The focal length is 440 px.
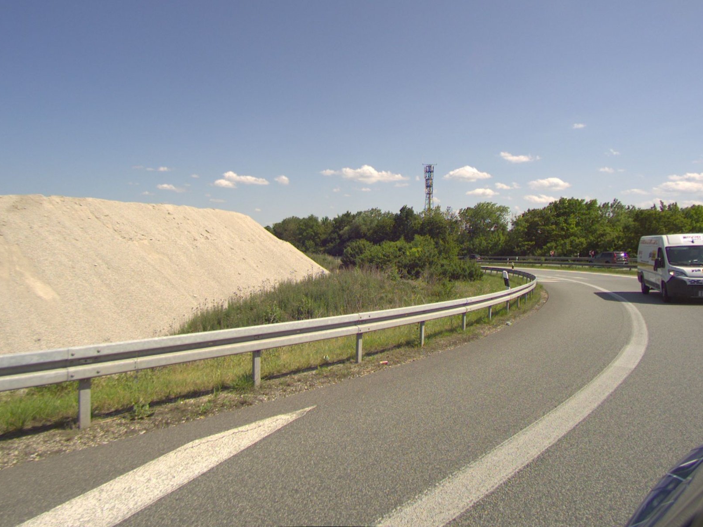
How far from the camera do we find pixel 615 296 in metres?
18.8

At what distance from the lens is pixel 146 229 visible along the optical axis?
3470cm

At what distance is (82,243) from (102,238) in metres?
1.88

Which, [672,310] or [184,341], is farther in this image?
[184,341]

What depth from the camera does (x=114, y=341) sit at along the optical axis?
2331 centimetres

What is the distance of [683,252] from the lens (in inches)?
687

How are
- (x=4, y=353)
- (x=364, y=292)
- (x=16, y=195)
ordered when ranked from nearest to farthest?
1. (x=4, y=353)
2. (x=364, y=292)
3. (x=16, y=195)

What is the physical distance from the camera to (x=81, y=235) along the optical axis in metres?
29.5

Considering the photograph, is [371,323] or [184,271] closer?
[371,323]

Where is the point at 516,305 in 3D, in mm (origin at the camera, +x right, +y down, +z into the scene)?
(5617, 1384, 15217)

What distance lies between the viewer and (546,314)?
13.0 m

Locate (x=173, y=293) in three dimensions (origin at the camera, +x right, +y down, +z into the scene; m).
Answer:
(-12.34, 1.98, 29.64)

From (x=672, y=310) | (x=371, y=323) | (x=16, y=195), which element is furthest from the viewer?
(x=16, y=195)

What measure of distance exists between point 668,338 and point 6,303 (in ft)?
89.1

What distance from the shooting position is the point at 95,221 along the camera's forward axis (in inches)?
1247

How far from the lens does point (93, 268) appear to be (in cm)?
2736

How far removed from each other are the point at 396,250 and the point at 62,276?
2913 centimetres

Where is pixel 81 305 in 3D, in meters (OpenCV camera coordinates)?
(-15.43, 2.32, 24.20)

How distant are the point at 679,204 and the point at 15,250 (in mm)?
69278

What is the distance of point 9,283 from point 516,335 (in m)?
25.8

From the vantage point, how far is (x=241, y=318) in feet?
75.1

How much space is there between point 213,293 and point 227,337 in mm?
11264

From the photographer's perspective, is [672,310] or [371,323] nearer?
[371,323]
